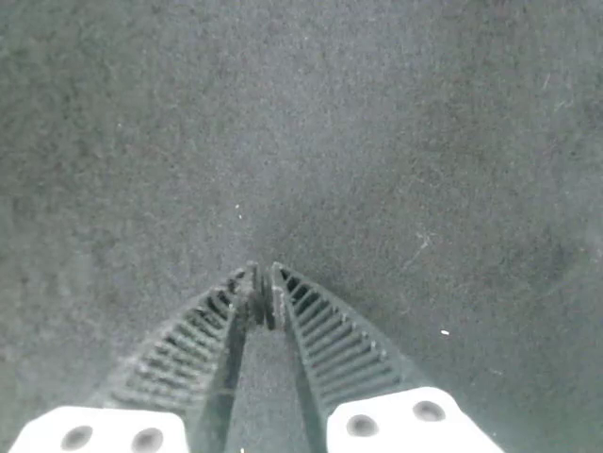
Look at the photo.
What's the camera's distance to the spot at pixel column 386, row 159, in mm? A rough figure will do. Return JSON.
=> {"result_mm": 133}
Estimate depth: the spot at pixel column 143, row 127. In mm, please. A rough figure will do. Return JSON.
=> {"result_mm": 126}
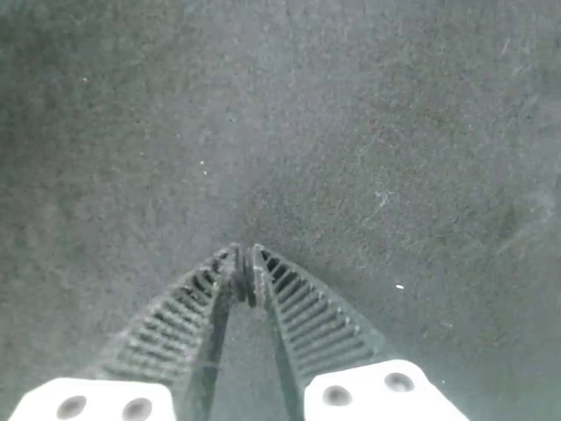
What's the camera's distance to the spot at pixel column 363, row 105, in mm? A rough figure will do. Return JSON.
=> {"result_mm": 127}
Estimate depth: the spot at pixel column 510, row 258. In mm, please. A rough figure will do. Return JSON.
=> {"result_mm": 138}
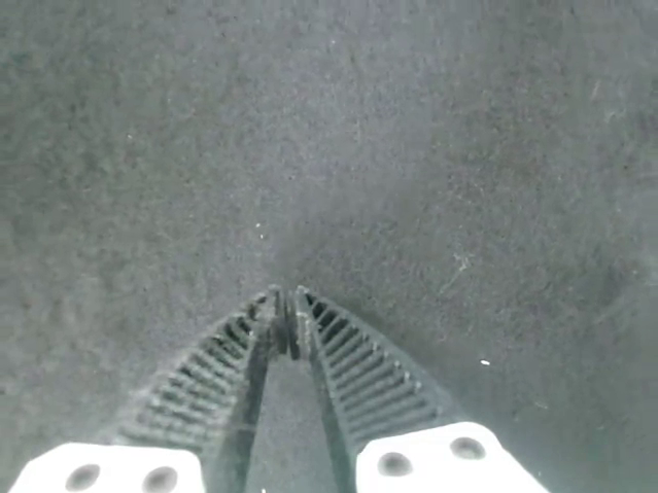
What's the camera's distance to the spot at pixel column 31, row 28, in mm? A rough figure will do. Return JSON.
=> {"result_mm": 120}
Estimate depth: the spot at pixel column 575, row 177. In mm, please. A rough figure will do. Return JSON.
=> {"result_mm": 138}
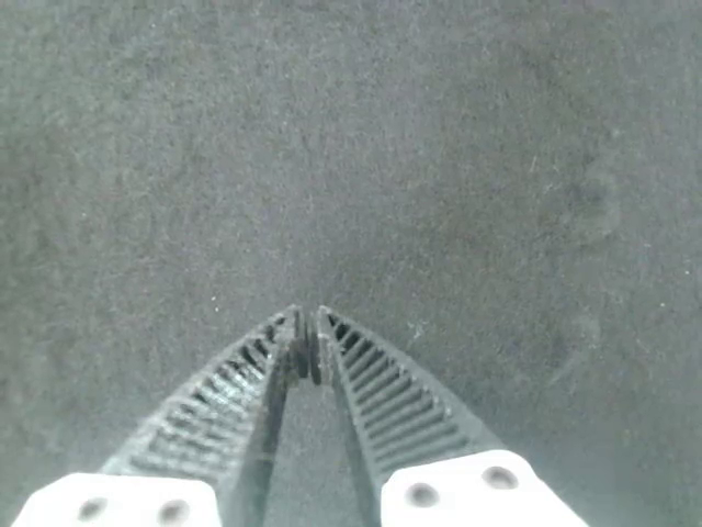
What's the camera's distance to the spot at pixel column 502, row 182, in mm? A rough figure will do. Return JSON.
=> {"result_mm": 154}
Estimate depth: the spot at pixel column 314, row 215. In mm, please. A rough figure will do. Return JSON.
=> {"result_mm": 145}
